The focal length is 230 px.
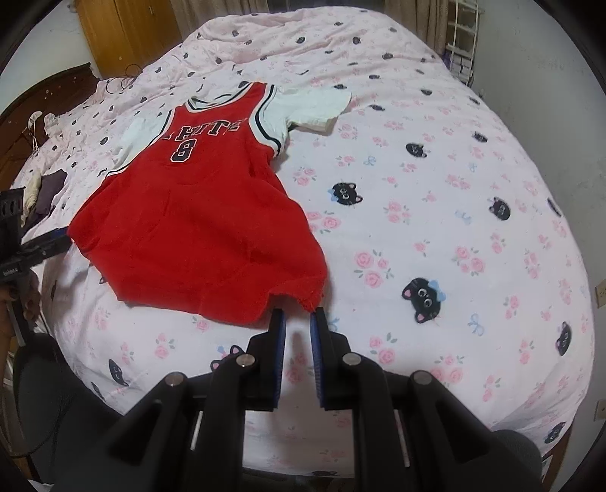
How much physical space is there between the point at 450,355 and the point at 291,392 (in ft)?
0.38

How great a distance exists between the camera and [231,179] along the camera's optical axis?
0.22 meters

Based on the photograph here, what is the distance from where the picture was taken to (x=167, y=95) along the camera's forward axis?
0.54 meters

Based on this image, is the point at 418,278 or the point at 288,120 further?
the point at 288,120

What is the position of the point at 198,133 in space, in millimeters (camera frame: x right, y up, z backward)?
(-147, 183, -293)

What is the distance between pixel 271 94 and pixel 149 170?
245mm

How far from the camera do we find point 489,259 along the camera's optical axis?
0.15 m

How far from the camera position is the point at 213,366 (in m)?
0.15

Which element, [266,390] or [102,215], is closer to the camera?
[266,390]

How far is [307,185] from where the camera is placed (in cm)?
22.6

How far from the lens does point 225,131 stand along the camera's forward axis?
0.28 meters

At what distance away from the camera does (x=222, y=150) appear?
0.842 ft

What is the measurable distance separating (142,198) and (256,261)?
176mm

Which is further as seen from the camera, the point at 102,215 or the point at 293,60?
the point at 293,60

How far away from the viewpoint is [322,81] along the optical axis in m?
0.36

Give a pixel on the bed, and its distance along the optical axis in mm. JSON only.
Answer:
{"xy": [435, 159], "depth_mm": 228}

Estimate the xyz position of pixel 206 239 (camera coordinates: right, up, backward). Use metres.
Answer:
(-0.078, 0.014, -0.191)

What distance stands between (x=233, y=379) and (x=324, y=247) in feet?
0.43
